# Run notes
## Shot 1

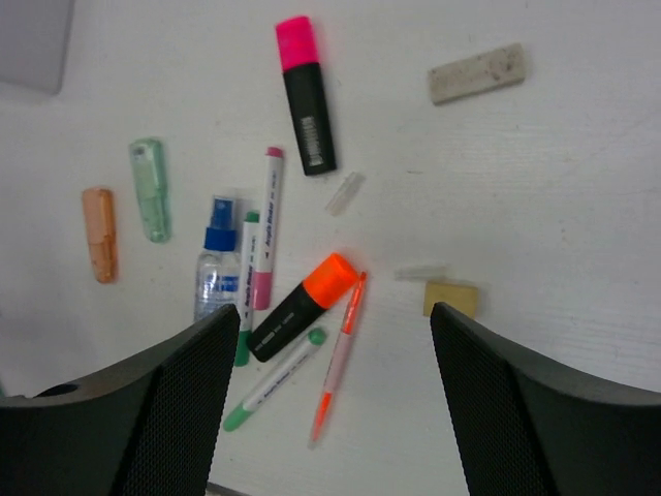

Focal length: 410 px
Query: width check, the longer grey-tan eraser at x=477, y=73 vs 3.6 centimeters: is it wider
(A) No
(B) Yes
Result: A
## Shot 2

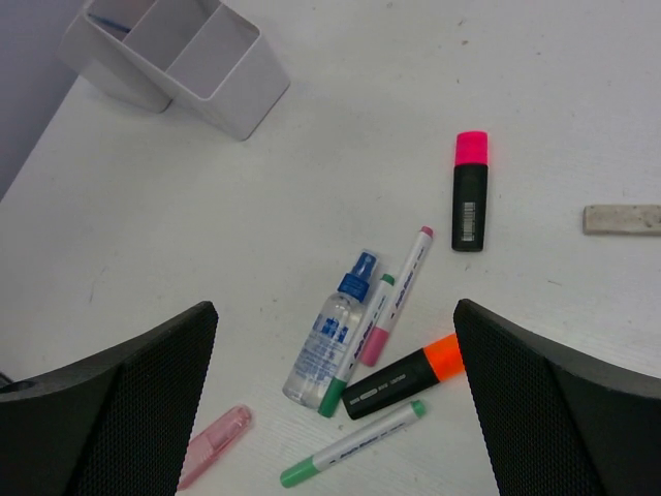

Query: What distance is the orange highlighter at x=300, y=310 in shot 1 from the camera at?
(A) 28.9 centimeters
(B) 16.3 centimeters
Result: A
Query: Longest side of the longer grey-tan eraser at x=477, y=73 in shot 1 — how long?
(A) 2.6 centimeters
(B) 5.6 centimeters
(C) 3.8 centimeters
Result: B
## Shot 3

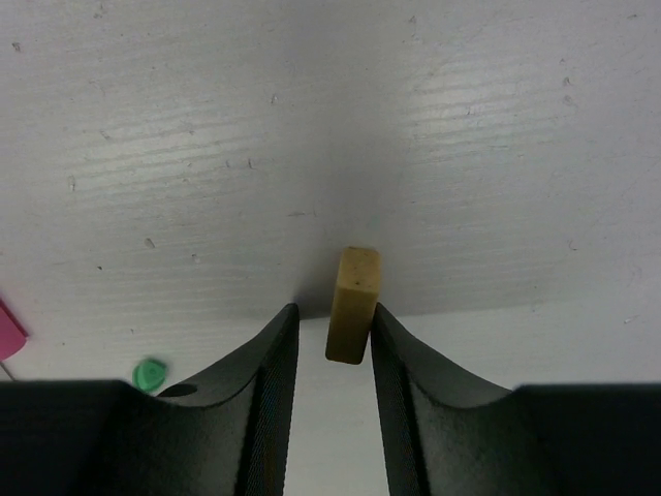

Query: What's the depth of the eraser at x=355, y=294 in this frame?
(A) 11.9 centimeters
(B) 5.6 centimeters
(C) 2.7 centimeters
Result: A
